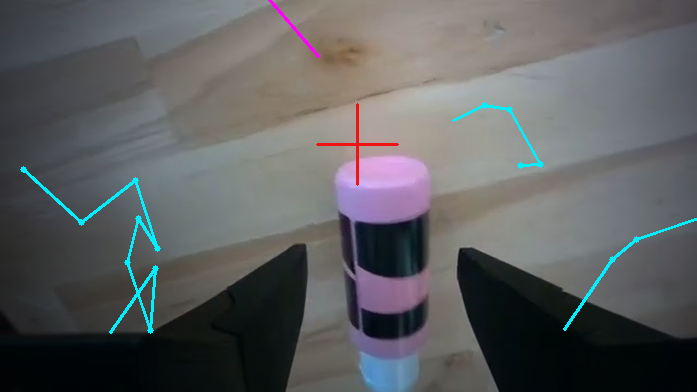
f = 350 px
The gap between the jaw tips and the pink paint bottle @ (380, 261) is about 13 mm.
